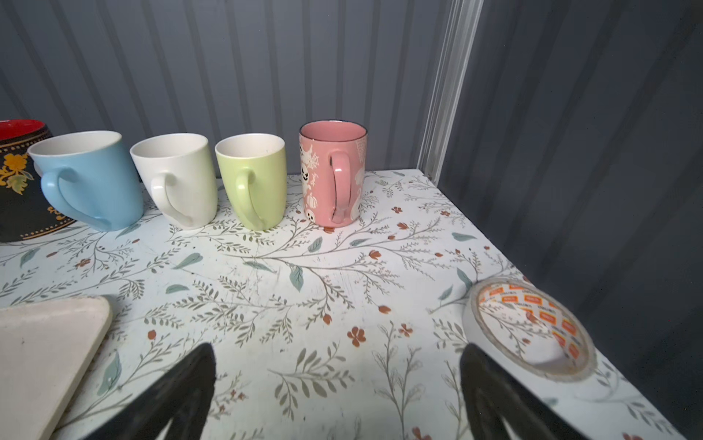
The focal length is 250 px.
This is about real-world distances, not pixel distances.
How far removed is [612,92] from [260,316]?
39.9cm

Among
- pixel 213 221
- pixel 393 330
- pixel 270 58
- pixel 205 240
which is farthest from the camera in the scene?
pixel 270 58

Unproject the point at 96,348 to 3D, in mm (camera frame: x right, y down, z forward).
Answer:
(-192, 98, 193)

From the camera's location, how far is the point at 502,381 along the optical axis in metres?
0.073

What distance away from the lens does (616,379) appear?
191mm

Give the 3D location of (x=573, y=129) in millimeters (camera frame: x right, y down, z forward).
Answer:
(262, -91, 277)

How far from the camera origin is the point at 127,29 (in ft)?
1.152

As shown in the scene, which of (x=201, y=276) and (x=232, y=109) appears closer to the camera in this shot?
(x=201, y=276)

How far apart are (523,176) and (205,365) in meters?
0.398

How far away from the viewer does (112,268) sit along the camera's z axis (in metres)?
0.265

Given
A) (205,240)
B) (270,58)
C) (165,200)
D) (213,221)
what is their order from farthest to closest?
(270,58)
(213,221)
(205,240)
(165,200)

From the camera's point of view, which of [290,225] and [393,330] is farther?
[290,225]

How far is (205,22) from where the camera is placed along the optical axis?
0.361 meters

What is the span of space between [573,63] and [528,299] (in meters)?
0.247

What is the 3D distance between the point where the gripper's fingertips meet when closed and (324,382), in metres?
0.115

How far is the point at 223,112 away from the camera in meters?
0.425

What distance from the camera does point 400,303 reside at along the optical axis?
247 mm

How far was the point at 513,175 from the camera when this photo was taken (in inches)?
13.69

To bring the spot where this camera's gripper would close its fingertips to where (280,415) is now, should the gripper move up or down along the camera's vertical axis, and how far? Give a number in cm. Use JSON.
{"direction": "down", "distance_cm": 7.8}

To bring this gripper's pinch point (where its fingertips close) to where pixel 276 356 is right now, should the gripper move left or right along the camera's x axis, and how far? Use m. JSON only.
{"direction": "left", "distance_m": 0.053}

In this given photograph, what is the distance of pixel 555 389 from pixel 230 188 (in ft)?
1.116

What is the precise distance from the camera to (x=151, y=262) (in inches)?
10.84

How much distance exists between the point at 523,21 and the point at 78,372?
0.567 m

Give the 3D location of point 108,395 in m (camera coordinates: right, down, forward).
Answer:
(-0.165, 0.119, 0.175)

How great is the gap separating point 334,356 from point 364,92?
0.403 meters

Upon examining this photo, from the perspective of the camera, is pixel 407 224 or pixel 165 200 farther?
pixel 407 224

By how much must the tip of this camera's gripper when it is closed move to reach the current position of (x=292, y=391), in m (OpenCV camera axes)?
(-0.036, 0.070, 0.087)
